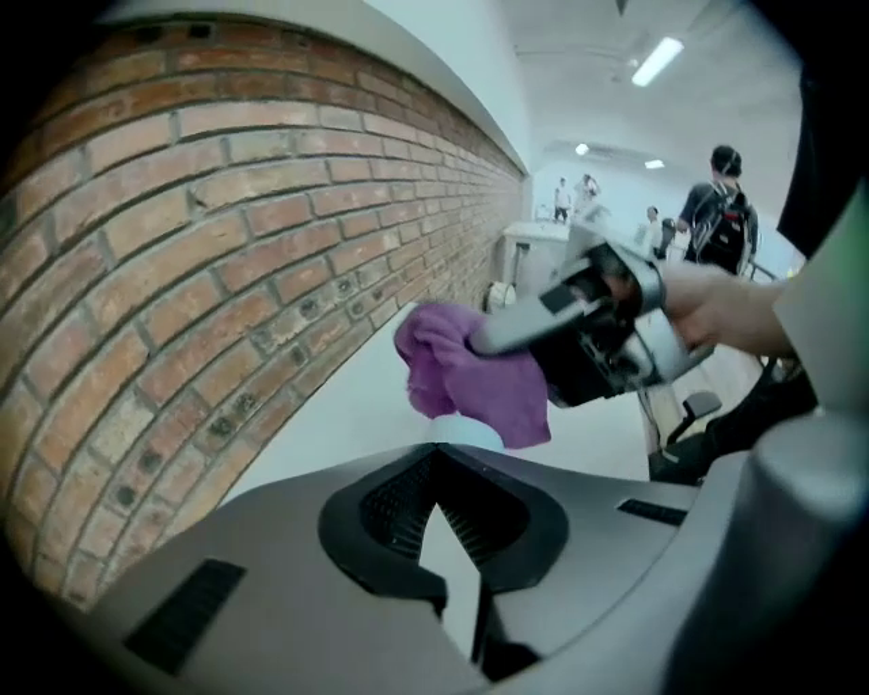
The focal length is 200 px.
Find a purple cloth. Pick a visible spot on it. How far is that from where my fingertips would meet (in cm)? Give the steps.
Where the fingertips would meet: at (446, 440), depth ~ 11.0 cm
Purple cloth: at (503, 391), depth ~ 12.9 cm
Ahead = object depth - fingertip depth = 12.9 - 11.0 = 1.9 cm
Right of the fingertips ~ 3.8 cm
Down from the fingertips ~ -2.3 cm
Straight-line distance = sqrt(ahead**2 + right**2 + down**2) = sqrt(1.9**2 + 3.8**2 + (-2.3)**2) = 4.8 cm
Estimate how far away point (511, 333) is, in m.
0.125
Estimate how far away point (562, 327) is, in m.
0.118
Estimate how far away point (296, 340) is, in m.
0.336
